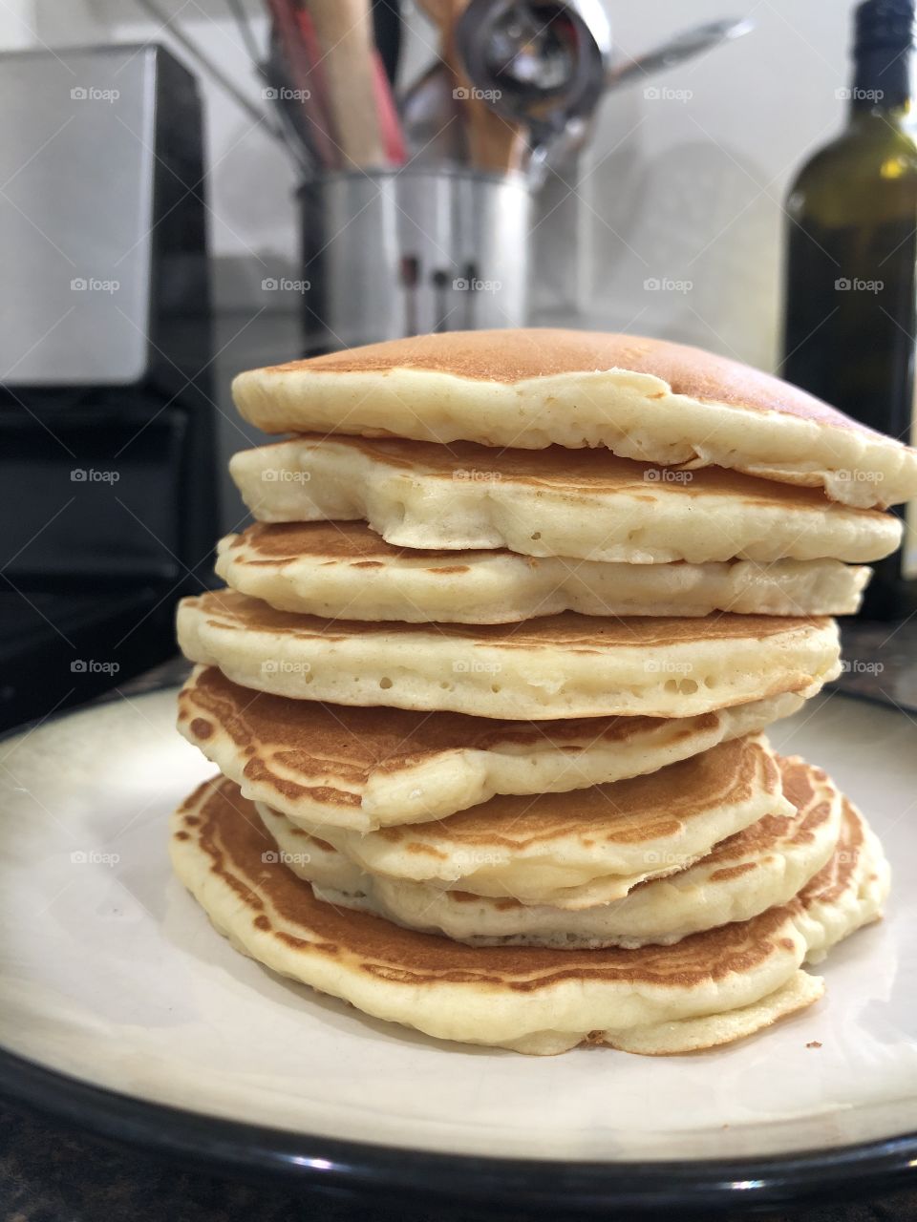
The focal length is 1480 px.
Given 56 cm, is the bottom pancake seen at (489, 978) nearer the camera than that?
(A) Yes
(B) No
A
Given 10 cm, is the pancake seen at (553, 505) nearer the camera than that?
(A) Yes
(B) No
B
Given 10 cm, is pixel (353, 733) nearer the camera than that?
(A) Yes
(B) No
B
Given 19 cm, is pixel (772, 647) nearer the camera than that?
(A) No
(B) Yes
A
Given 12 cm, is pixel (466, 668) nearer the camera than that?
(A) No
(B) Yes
A
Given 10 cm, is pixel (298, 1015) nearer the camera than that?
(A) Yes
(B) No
B
